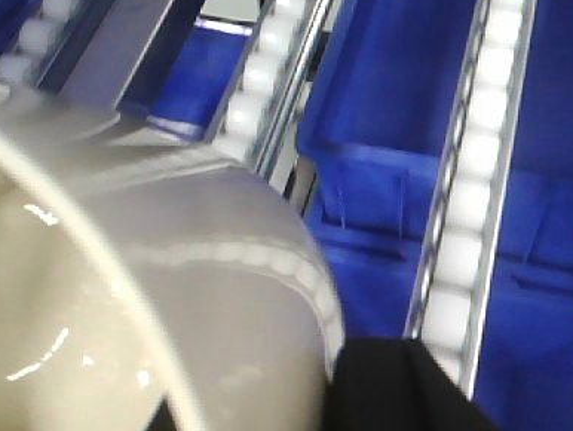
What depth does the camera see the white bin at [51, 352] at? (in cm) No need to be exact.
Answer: 15 centimetres
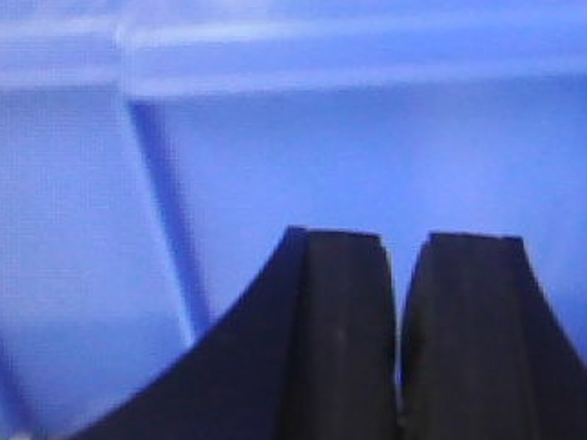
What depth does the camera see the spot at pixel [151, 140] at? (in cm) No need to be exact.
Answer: 24 centimetres
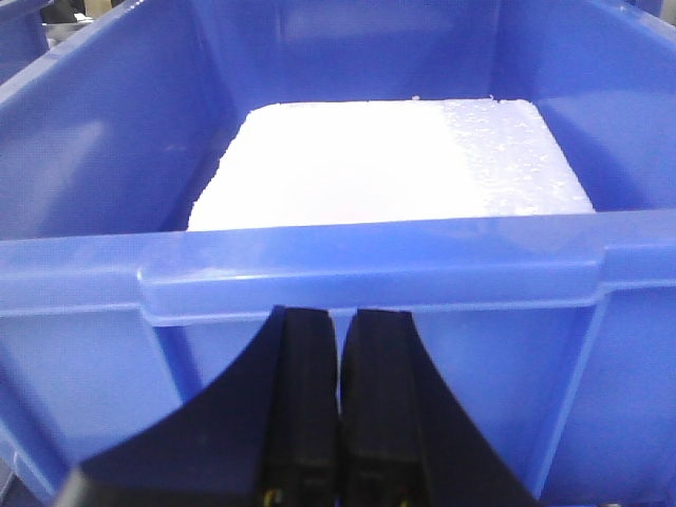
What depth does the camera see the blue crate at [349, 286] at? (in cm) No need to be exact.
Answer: 15 centimetres
